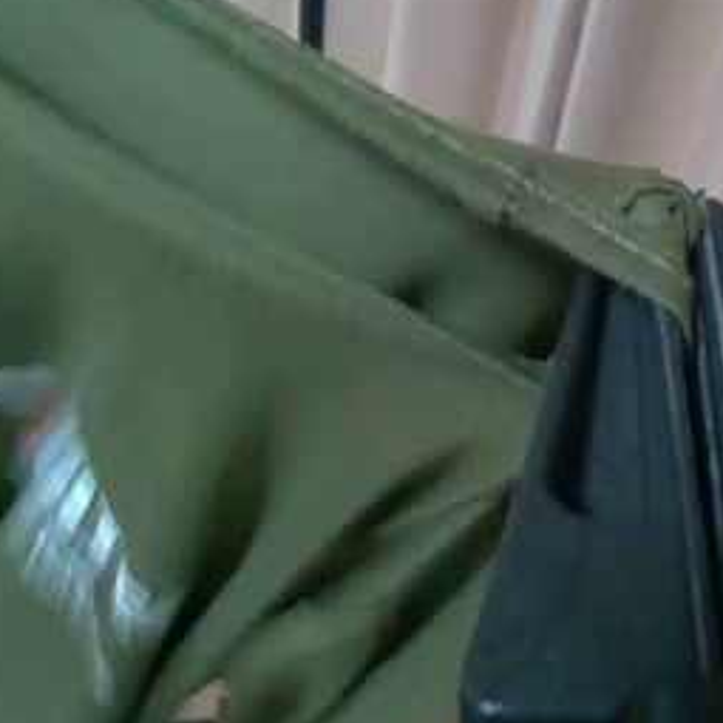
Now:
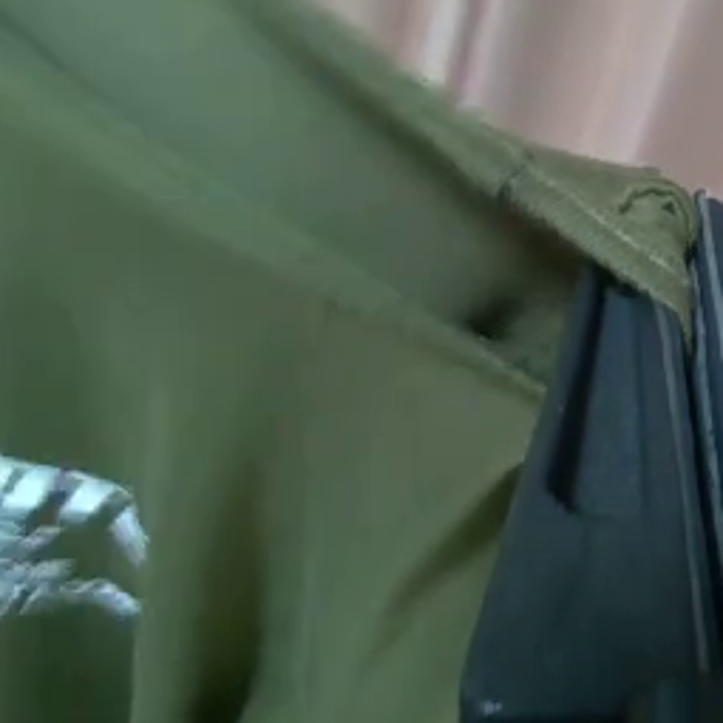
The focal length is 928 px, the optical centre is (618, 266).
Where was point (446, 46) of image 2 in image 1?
[559, 23]
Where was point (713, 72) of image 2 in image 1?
out of view
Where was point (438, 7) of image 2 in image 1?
out of view
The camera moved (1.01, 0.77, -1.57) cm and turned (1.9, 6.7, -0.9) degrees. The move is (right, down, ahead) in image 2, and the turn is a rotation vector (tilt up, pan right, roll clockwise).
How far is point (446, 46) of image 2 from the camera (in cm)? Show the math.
Same point in image 1: (559, 23)
Lens distortion: small
Corrected for the turn = (559, 23) rotated by (-1.9, -6.7, 0.9) degrees = (453, 51)
Disparity in x = 453 - 446 = 7 px, too small to triangulate
Depth by eye: about 89.9 cm
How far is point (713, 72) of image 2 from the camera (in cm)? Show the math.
Same point in image 1: out of view, so can't triangulate
Depth by eye: about 78.9 cm
